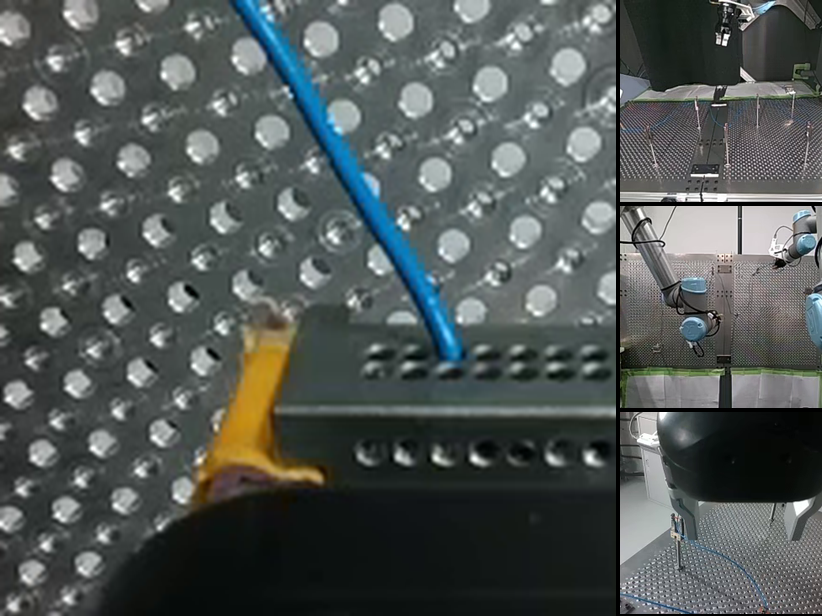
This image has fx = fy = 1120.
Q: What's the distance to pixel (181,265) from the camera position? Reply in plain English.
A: Roughly 327 millimeters.
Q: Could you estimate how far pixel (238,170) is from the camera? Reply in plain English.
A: Its depth is about 312 millimeters.
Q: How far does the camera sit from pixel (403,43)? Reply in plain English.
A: Close to 287 millimeters.
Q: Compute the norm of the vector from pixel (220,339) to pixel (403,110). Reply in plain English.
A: approx 88 millimeters
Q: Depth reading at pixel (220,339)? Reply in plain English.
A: 332 millimeters from the camera.
